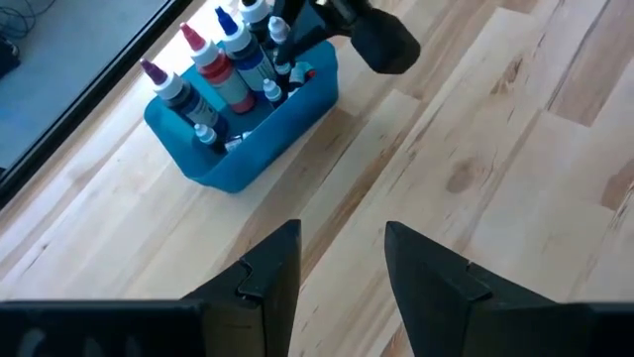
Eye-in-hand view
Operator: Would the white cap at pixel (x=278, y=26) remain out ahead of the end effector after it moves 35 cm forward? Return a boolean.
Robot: False
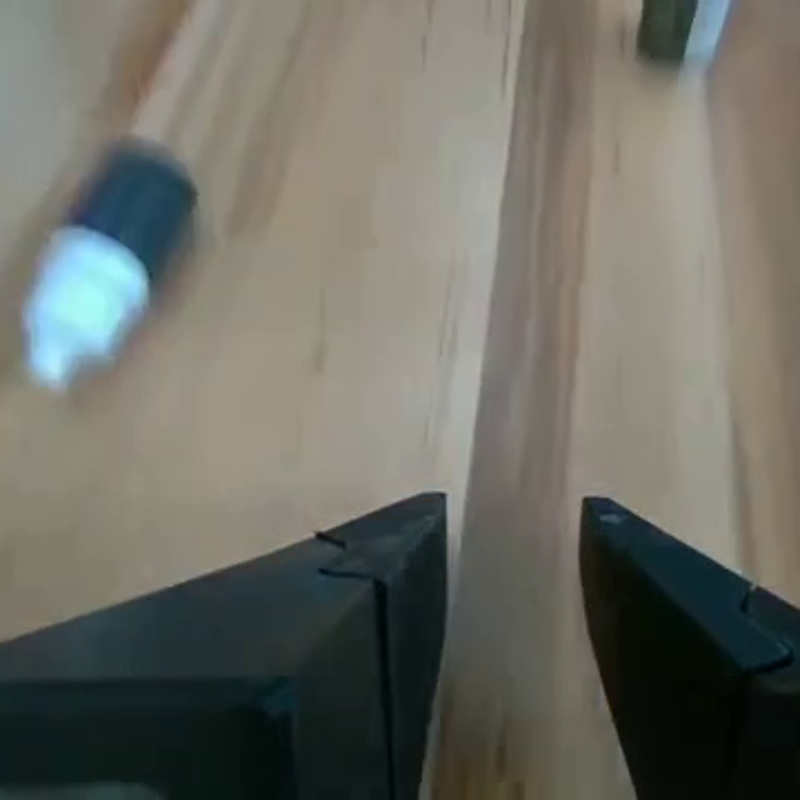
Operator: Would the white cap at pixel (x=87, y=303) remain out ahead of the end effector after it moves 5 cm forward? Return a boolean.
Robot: False
